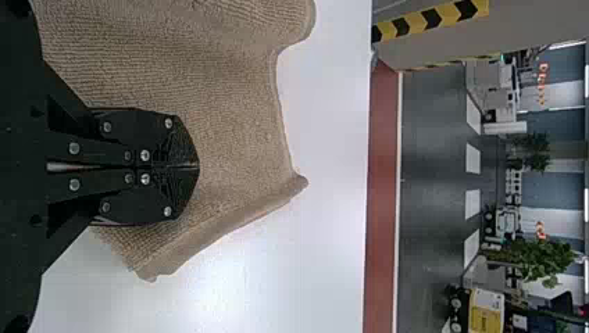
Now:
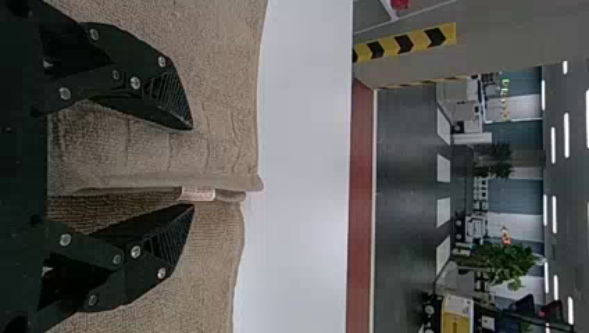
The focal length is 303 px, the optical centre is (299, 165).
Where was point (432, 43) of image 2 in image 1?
[462, 16]
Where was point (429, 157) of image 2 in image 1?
[458, 147]
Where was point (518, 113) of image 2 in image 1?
[557, 101]
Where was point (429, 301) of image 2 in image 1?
[456, 295]
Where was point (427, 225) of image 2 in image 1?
[454, 218]
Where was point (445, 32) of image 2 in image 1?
[477, 4]
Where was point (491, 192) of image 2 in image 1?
[524, 185]
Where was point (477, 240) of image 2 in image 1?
[508, 235]
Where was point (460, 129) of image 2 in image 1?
[491, 118]
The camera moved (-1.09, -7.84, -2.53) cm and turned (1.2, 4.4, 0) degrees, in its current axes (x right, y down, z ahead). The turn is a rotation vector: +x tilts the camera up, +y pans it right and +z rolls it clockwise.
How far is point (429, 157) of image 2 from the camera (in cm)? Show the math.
Match in image 1: (458, 147)
Lens distortion: small
With the camera's turn undone = (458, 147) rotated by (-1.2, -4.4, 0) degrees = (429, 154)
Shift in y = 154 - 157 = -3 px, too small to triangulate
Depth ≈ 543.6 cm
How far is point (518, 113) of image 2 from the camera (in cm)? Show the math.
Match in image 1: (557, 101)
Lens distortion: small
With the camera's turn undone = (557, 101) rotated by (-1.2, -4.4, 0) degrees = (518, 111)
Shift in y = 111 - 113 = -2 px, too small to triangulate
Depth ≈ 1151.6 cm
